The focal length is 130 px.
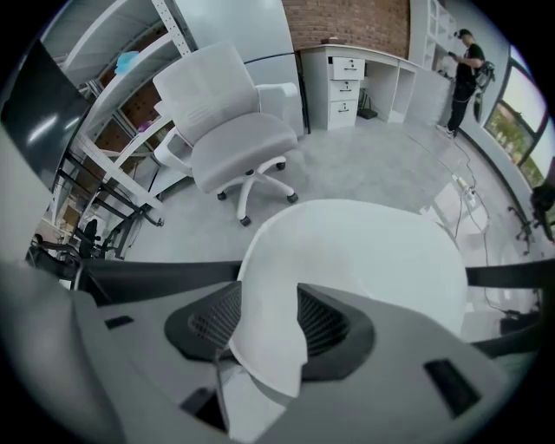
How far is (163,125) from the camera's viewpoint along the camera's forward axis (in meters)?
0.585

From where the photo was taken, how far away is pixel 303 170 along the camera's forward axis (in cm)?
86.8

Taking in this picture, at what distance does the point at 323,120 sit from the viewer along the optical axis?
0.995 m

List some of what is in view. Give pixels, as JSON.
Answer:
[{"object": "cushion", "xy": [373, 252]}]

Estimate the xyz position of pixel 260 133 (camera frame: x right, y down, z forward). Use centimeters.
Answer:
(-4.1, -36.6, 48.6)

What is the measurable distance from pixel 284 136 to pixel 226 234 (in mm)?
629

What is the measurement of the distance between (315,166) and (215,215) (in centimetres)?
79.1

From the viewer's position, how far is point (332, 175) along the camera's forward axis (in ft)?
2.598

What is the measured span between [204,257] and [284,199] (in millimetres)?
624

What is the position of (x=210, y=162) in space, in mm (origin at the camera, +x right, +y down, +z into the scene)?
(-244, -236, 479)

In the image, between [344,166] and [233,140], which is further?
[344,166]

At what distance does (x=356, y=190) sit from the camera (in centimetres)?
70.3

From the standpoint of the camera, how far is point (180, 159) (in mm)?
1116

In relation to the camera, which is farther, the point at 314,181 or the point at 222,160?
the point at 314,181

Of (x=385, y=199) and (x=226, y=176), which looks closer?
(x=226, y=176)

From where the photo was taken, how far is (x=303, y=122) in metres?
0.995

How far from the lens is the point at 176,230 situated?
934 mm

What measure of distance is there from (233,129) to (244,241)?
1.986 feet
